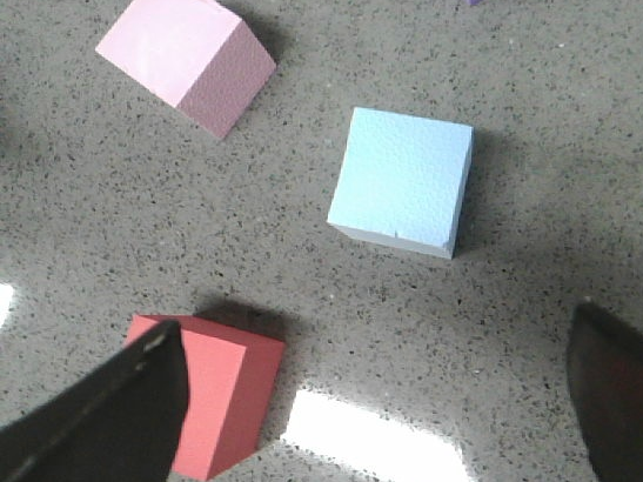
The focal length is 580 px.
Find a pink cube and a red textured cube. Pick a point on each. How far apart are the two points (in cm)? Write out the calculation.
Pink cube: at (176, 41), depth ≈ 31.1 cm
Red textured cube: at (233, 363), depth ≈ 27.0 cm
Difference in the image plane ≈ 16.5 cm
Depth difference = 31.1 − 27.0 = 4.1 cm
Total distance = √(difference in the image plane² + depth difference²) = √(16.5² + 4.1²) = 17.0 cm
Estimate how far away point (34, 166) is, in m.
0.378
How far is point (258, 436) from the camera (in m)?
0.320
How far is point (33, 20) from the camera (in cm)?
40.2
